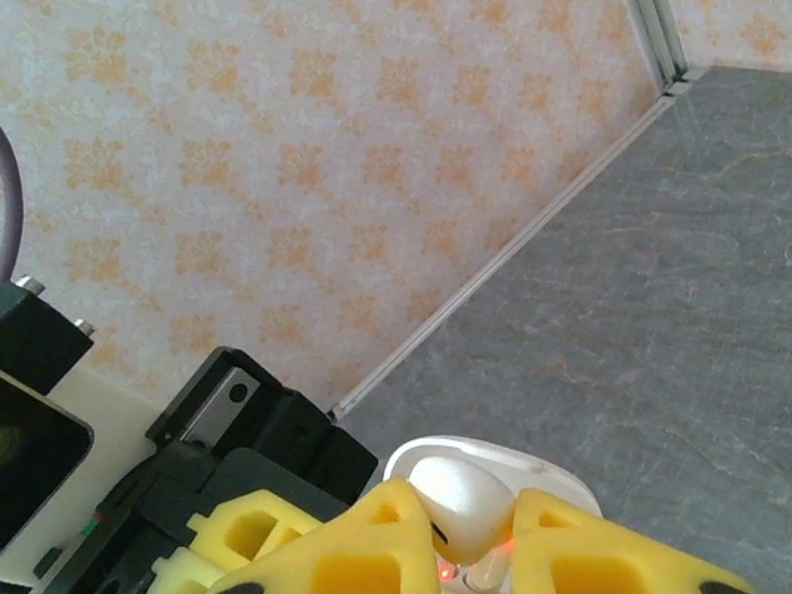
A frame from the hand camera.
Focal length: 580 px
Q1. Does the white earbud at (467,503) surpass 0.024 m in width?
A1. no

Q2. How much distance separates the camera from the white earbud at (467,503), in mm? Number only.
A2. 83

